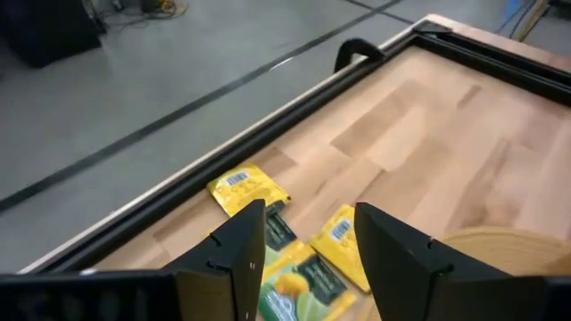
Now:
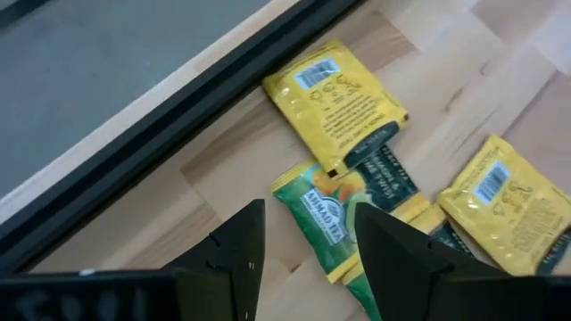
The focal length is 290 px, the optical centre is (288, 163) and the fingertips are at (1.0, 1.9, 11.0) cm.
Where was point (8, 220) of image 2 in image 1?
[46, 261]
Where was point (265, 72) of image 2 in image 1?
[208, 180]
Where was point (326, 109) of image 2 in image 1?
[240, 196]
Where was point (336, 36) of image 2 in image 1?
[251, 161]
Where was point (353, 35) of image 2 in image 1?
[261, 160]
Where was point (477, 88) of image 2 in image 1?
[335, 180]
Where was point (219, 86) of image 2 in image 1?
[181, 185]
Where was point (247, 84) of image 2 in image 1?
[197, 185]
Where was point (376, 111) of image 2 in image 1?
[270, 195]
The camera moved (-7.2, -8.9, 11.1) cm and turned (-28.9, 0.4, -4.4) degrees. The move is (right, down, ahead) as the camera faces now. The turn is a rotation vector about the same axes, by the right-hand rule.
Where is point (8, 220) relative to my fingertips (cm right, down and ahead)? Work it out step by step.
Match in image 1: (46, 261)
Lens distortion: small
With the camera's turn undone = (46, 261) rotated by (28.9, -0.4, 4.4) degrees = (47, 92)
Parallax in y = 92 - 220 = -128 px
Pixels from centre = 92 - 163 = -71 px
Depth = (focal length * move down - pixels from centre * move ahead) / parallax = (290 * (-8.9) - (-71) * 11.1) / (-128) = (-2581 - (-788.1)) / (-128) = -1792.9 / (-128) = 14.0 cm
Right of the camera ≈ -13.7 cm
Down from the camera ≈ 2.8 cm
From the fingertips = (right, down, depth) - fingertips = (-13.7, 2.8, 14.0) - (1.0, 1.9, 11.0) = (-14.7, 0.9, 3.0) cm
Is that point where the fingertips would close? no
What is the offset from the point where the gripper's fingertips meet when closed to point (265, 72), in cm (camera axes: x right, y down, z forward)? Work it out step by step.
Match in image 1: (208, 180)
Lens distortion: small
With the camera's turn undone = (208, 180) rotated by (28.9, -0.4, 4.4) degrees = (202, 17)
Parallax in x = 202 - 265 = -63 px
Pixels from centre = 202 - 288 = -86 px
Depth = (focal length * move right - pixels from centre * move ahead) / parallax = (290 * (-7.2) - (-86) * 11.1) / (-63) = (-2088 - (-954.6)) / (-63) = -1133.4 / (-63) = 18.0 cm
Right of the camera = (x - centre x) * depth / focal length = (265 - 288) * 18.0 / 290 = -1.4 cm
Down from the camera = (y - centre y) * depth / focal length = (72 - 163) * 18.0 / 290 = -5.6 cm
From the fingertips = (right, down, depth) - fingertips = (-1.4, -5.6, 18.0) - (1.0, 1.9, 11.0) = (-2.4, -7.5, 7.0) cm
Is that point where the fingertips would close? no
